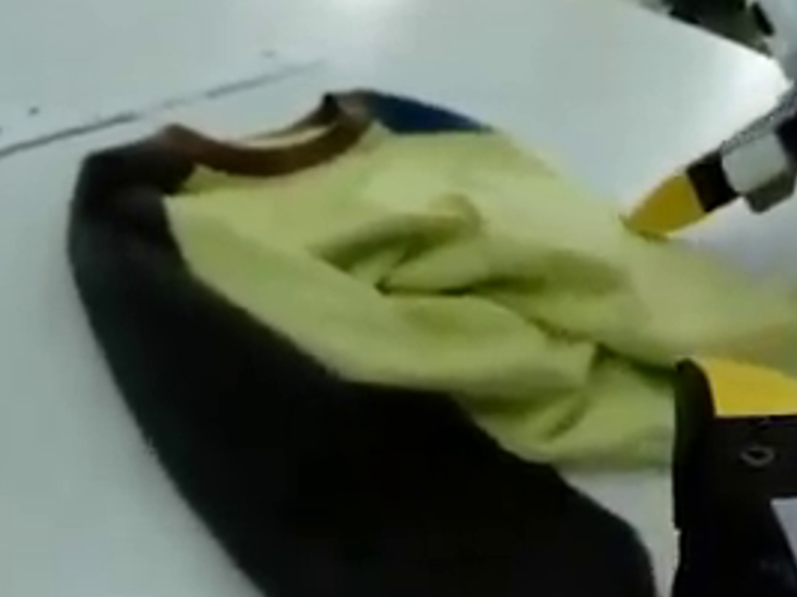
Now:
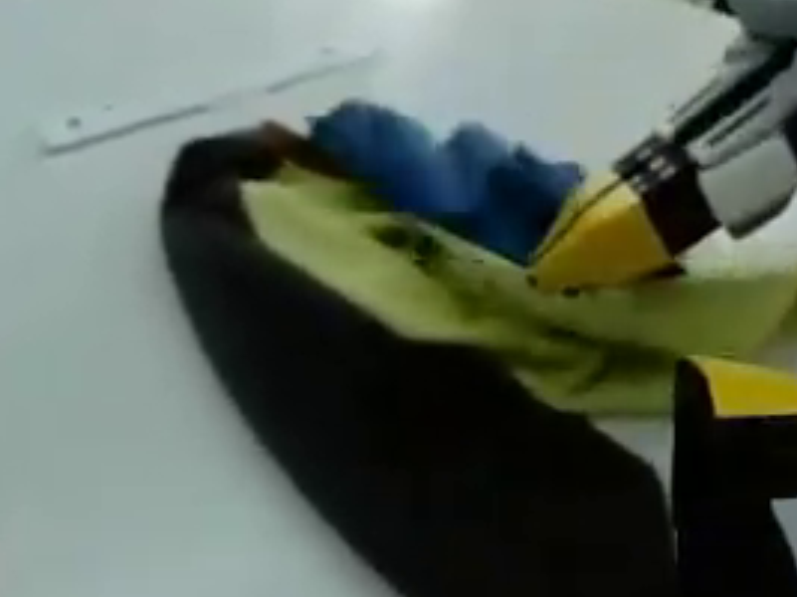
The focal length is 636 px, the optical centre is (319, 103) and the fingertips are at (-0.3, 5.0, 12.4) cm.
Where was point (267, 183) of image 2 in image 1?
[189, 198]
